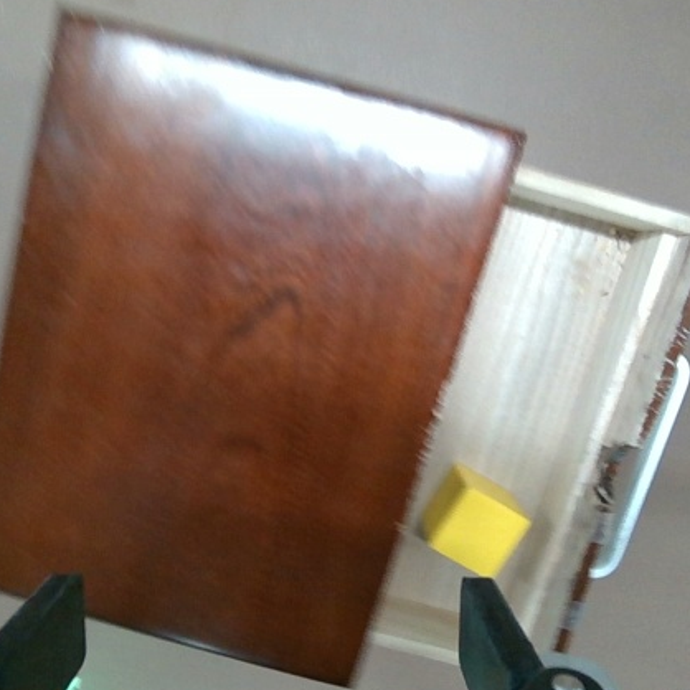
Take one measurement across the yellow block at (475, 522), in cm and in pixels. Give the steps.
True size ≈ 6.0 cm
Endpoints: (433, 497), (513, 545)
Size in the image = √((513 − 433)² + (545 − 497)²) = 93 px
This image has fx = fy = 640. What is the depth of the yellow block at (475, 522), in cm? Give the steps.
Depth = focal length × true size / size in the image = 640 × 6.0 / 93 = 41.3 cm
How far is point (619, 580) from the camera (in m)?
0.591
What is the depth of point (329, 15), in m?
0.524
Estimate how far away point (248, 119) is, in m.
0.340
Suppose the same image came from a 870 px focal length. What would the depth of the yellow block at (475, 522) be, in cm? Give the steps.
Depth = focal length × true size / size in the image = 870 × 6.0 / 93 = 56.1 cm
